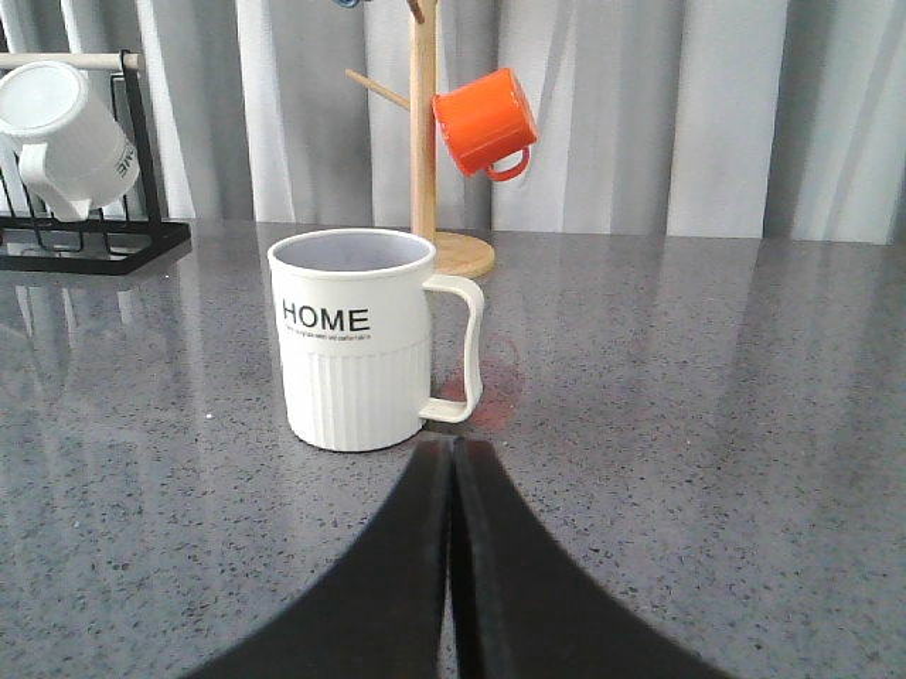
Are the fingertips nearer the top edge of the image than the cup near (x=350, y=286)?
no

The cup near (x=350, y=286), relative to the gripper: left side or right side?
left

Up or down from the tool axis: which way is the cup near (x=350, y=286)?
down

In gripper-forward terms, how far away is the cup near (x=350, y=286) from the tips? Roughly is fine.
20 centimeters

